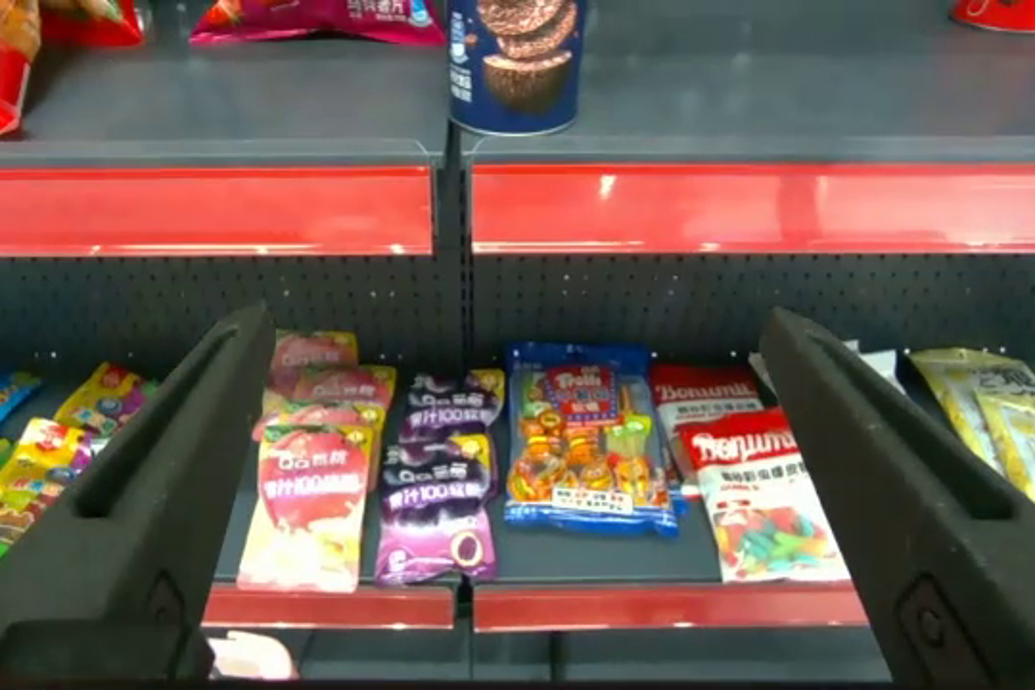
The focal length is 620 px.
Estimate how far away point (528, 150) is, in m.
0.28
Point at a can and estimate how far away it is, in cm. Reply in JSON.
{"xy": [516, 37], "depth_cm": 26.8}
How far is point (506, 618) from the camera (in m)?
0.57
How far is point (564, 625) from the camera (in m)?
0.58
